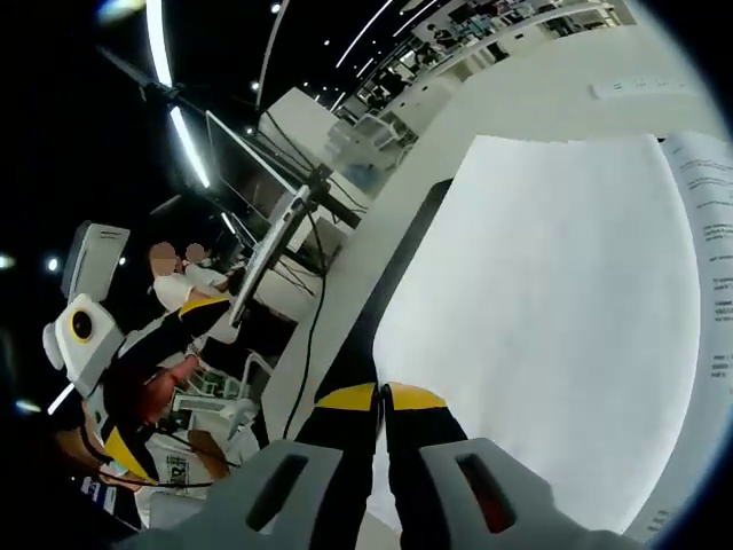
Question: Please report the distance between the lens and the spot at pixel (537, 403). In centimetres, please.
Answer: 8.6 centimetres.

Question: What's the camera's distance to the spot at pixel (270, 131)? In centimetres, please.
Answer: 347.5 centimetres.

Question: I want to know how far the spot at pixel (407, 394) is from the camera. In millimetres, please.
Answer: 95 millimetres.

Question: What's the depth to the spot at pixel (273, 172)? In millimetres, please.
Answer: 340 millimetres.

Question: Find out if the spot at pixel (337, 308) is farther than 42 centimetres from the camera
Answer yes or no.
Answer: No.

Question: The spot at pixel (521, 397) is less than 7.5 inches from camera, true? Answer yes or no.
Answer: Yes.

